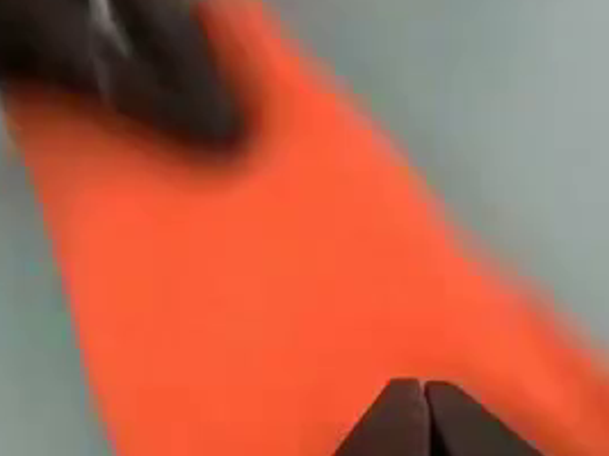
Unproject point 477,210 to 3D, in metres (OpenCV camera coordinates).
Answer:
(0.044, -0.004, 0.186)

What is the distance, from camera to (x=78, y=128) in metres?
0.20

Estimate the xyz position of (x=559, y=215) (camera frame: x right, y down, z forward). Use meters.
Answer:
(0.062, -0.003, 0.179)

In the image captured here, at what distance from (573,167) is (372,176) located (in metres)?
0.05

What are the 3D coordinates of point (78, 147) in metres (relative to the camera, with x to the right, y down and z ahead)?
(-0.060, -0.021, 0.203)

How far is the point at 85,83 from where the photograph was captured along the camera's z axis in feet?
0.64

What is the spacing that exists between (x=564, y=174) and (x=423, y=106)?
1.87 inches

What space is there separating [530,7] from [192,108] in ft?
0.36

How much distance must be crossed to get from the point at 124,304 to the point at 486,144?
0.10 meters

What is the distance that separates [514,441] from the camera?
0.08 metres

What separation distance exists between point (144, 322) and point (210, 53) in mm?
77

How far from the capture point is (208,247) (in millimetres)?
177

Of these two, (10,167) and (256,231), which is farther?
(10,167)

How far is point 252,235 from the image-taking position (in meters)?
0.18

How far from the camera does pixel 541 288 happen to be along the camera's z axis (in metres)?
0.17

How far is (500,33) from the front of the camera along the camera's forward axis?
0.23m

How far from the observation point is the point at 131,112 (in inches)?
7.78

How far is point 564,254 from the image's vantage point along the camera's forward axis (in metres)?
0.17

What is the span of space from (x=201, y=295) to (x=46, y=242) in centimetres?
7.2
